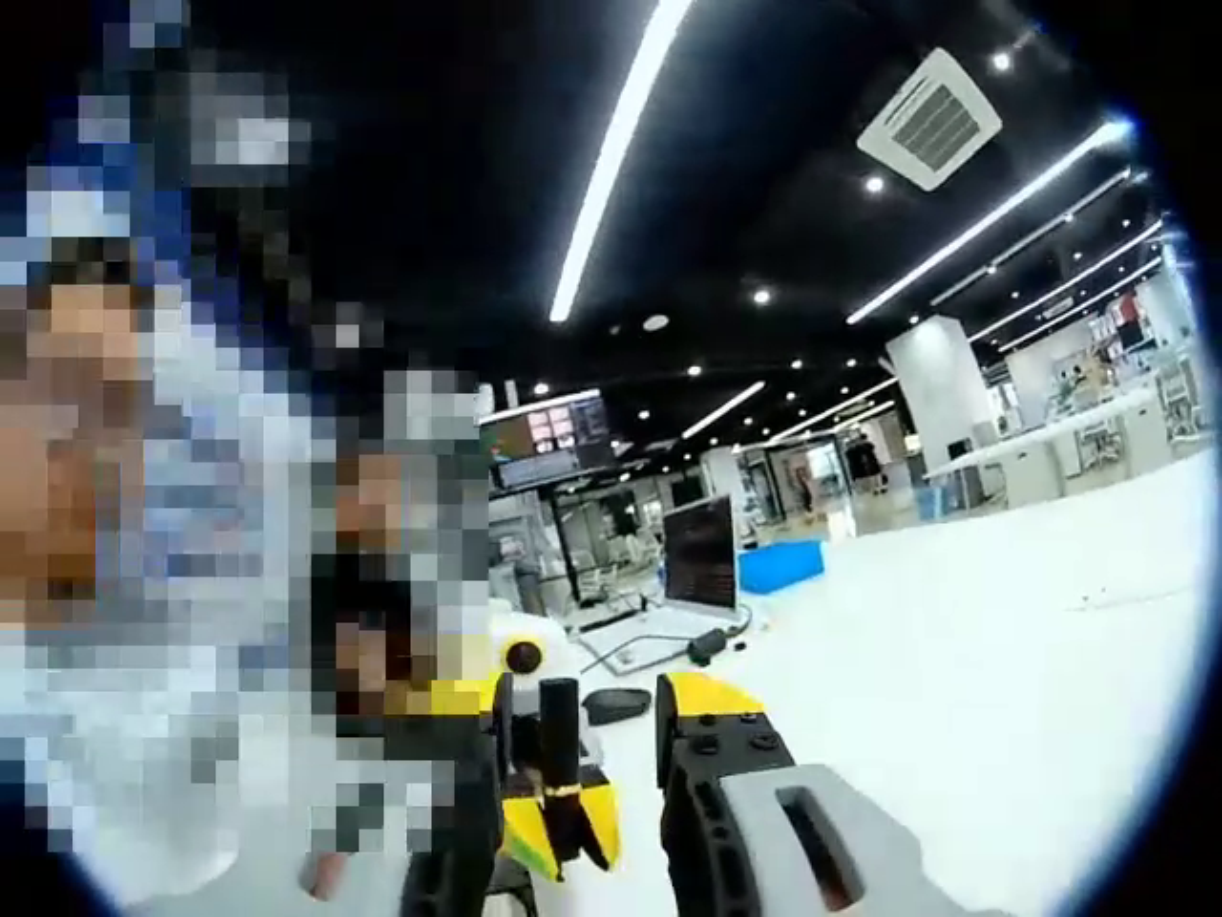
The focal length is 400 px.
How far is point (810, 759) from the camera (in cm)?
25.7
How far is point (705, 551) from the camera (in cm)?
82.2
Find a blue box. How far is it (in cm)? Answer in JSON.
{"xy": [770, 568], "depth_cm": 94.1}
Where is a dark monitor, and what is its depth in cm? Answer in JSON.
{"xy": [697, 530], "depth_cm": 85.9}
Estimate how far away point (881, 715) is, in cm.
27.3
